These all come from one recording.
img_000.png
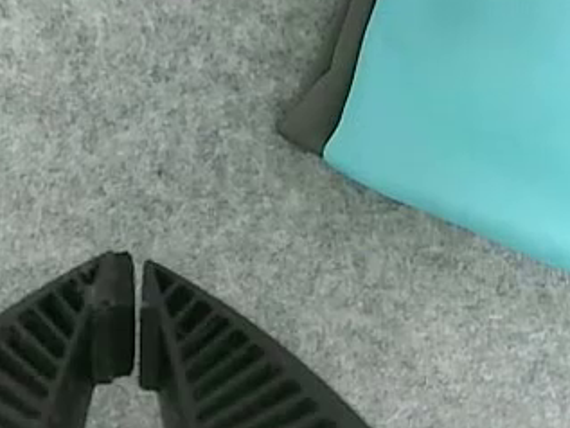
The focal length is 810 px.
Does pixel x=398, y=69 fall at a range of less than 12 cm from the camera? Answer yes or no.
No
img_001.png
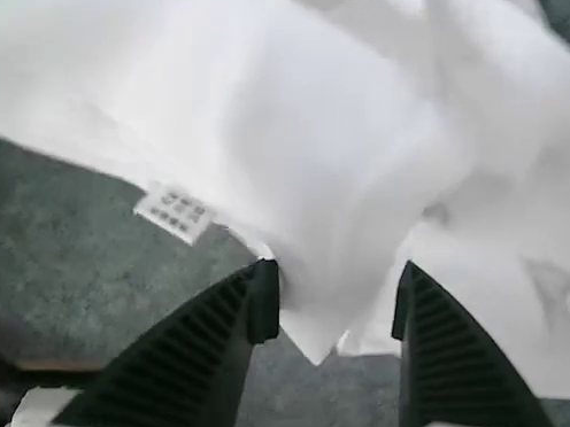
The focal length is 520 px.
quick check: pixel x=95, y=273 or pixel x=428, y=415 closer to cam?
pixel x=428, y=415
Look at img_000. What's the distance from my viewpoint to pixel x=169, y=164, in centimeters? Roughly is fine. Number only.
27
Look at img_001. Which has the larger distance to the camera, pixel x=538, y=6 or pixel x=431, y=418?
pixel x=538, y=6
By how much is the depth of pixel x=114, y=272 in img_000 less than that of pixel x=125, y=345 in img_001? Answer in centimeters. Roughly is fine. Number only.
12
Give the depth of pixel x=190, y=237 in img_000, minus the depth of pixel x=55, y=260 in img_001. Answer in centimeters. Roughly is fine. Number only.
5
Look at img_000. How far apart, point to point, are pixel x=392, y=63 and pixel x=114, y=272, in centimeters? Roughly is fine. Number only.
15
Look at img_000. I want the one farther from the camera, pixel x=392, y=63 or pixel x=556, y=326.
pixel x=556, y=326
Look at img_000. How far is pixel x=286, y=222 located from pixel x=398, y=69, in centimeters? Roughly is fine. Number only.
6
